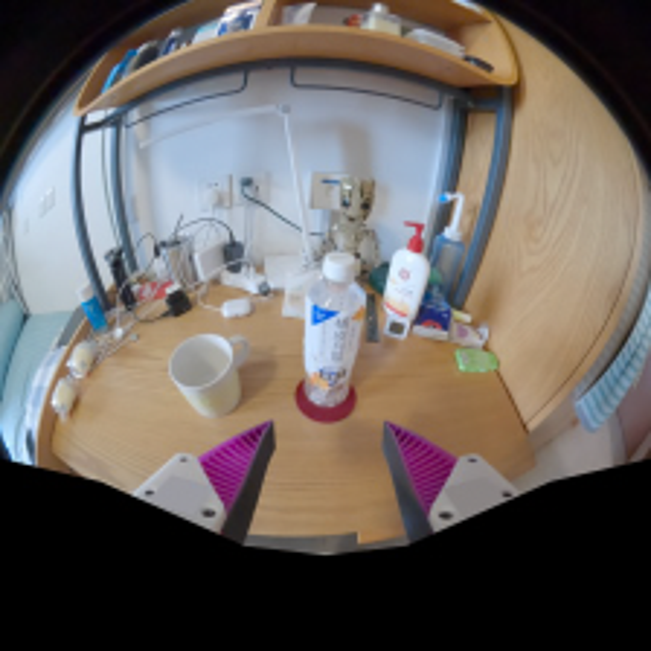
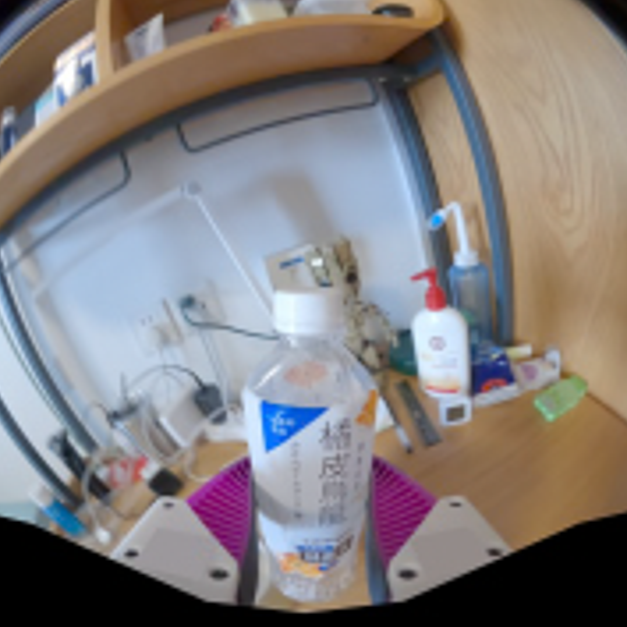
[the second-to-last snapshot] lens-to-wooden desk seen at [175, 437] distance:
27.2 cm
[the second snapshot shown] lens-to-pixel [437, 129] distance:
42.9 cm
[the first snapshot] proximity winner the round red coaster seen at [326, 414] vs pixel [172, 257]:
The round red coaster seen at [326, 414]
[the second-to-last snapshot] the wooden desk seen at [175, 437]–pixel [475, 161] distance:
74.5 cm
